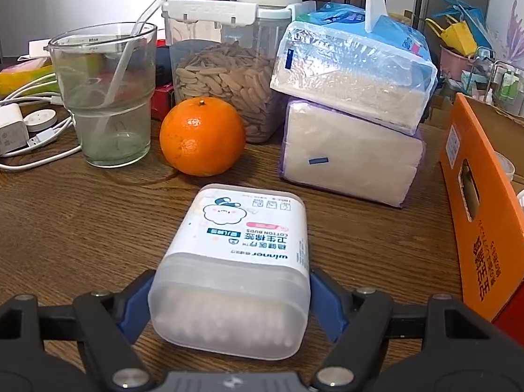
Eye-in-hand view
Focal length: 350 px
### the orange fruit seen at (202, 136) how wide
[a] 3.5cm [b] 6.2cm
b

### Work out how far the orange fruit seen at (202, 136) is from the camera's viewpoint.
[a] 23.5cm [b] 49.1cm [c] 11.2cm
a

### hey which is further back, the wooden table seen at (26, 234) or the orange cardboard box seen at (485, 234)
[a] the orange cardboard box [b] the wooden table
b

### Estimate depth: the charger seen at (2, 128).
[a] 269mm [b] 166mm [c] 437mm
a

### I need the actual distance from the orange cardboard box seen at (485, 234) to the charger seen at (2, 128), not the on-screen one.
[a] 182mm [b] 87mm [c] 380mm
c

